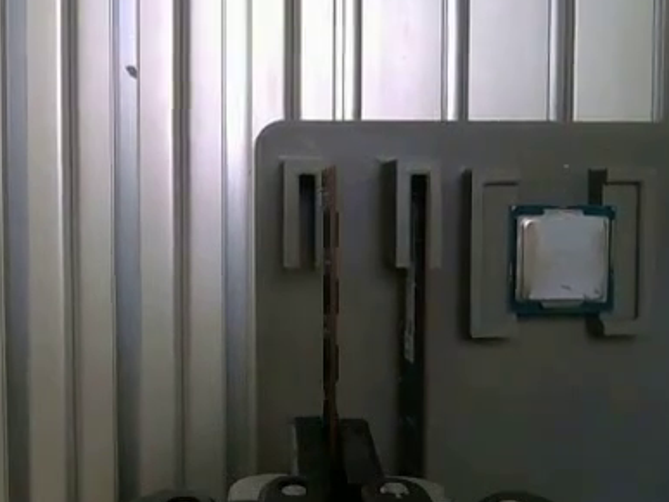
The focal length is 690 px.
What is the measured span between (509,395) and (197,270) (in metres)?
0.120

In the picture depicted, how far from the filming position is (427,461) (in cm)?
25.0

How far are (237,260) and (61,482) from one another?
0.104 meters

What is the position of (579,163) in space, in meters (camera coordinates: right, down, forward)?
(0.086, -0.031, 0.247)

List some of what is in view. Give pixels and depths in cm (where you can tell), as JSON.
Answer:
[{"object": "square silver processor", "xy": [564, 258], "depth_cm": 23.8}, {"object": "grey fixture", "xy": [503, 395], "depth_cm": 25.2}, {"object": "ram", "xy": [329, 291]}]

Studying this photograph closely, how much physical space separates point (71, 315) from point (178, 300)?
0.039 metres

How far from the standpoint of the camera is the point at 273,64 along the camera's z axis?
9.50 inches

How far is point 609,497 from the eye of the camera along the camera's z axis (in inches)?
10.25

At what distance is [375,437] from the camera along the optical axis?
0.248m

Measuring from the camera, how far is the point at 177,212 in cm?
24.1

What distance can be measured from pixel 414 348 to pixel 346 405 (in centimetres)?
3.3

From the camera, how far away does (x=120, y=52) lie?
235mm

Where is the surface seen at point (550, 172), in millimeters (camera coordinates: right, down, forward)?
(75, -28, 245)

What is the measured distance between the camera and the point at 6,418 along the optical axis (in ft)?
0.786

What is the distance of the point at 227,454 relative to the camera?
0.819ft
